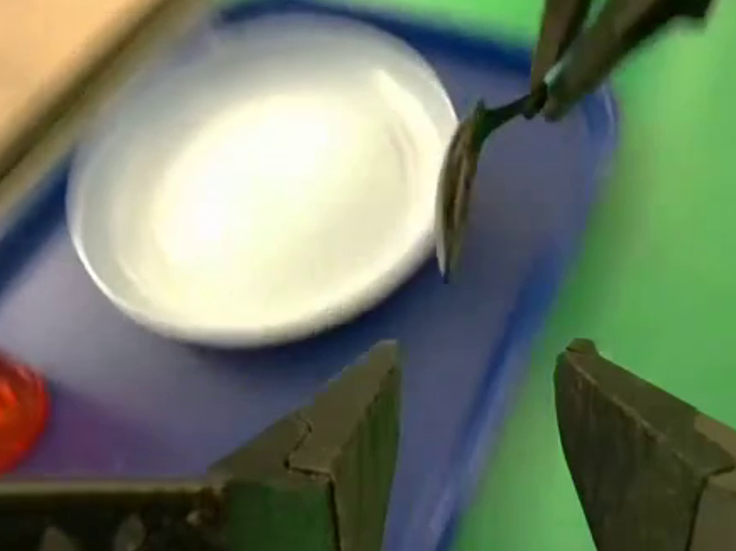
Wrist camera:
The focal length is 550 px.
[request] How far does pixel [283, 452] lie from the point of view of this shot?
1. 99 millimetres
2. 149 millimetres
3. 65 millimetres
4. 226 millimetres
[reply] 3.
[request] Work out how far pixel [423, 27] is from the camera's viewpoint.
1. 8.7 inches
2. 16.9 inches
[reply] 2.
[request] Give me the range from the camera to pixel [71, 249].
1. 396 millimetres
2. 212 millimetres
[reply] 1.
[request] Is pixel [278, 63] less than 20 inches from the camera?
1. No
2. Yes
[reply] 2.
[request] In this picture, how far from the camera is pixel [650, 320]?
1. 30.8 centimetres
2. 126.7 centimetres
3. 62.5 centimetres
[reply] 1.
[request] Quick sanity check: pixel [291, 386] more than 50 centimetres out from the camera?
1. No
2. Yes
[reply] 1.
